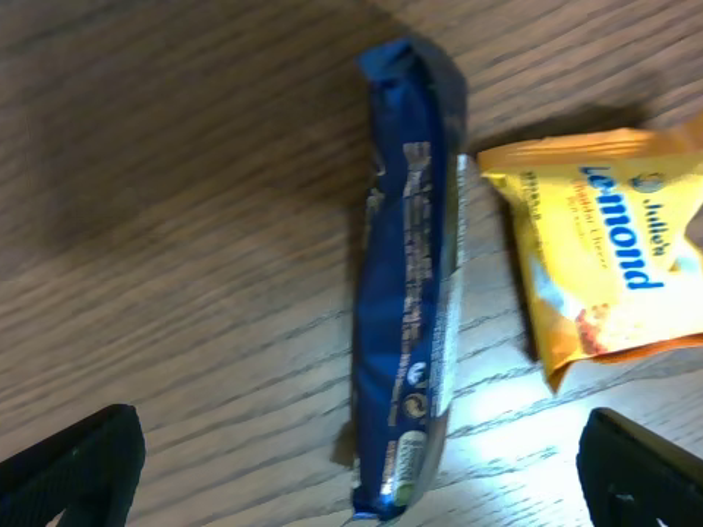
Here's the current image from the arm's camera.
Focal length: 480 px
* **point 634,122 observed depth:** 15 centimeters
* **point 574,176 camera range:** 13 centimeters
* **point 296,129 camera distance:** 15 centimeters
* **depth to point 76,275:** 16 centimeters
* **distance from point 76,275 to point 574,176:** 16 centimeters
